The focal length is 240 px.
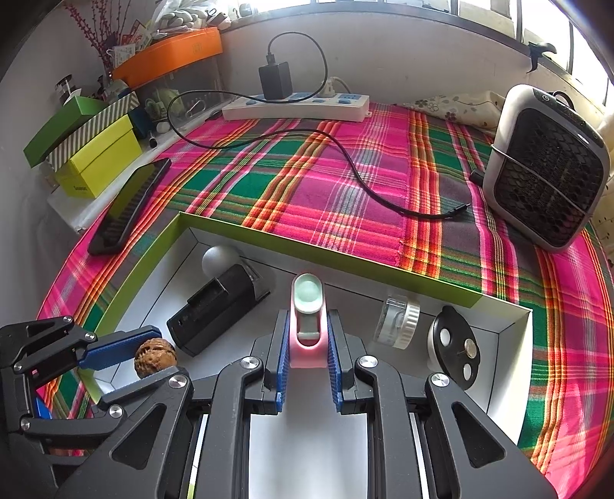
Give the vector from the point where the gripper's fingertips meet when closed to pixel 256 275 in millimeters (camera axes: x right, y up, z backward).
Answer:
(-29, 26, -4)

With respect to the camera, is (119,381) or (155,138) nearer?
(119,381)

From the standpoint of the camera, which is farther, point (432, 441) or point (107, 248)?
point (107, 248)

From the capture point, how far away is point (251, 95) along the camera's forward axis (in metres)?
0.468

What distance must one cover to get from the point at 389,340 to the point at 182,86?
57.1cm

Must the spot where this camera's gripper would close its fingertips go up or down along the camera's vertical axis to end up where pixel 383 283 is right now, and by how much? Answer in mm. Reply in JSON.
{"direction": "up", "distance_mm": 23}

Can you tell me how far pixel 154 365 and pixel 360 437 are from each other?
4.51 inches

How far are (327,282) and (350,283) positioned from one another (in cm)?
1.5

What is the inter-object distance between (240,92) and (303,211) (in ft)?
1.634

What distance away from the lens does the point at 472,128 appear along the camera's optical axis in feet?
0.941

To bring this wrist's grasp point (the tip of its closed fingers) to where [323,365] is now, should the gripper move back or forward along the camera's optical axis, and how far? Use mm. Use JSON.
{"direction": "back", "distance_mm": 21}

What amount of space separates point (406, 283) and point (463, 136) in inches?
12.61

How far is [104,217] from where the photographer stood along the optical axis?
22.2 centimetres

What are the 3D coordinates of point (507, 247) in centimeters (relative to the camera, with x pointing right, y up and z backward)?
(16.9, 0.9, -14.4)

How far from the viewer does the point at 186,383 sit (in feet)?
0.210

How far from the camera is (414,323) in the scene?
9.9 centimetres

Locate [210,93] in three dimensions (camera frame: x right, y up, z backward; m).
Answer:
(-0.226, 0.393, -0.433)

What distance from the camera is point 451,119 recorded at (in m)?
0.294

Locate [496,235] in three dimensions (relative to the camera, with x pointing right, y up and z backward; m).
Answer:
(0.165, 0.019, -0.153)

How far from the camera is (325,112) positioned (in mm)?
300

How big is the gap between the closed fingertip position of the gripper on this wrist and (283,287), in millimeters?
30

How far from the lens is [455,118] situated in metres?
0.287

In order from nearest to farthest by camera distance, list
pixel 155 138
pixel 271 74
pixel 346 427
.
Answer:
pixel 346 427
pixel 271 74
pixel 155 138

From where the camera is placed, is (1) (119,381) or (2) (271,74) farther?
(2) (271,74)

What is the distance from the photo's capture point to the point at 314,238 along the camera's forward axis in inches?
6.71

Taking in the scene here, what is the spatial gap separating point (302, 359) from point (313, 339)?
0.46 inches

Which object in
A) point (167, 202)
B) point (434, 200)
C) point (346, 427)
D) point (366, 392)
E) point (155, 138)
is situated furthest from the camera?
point (155, 138)
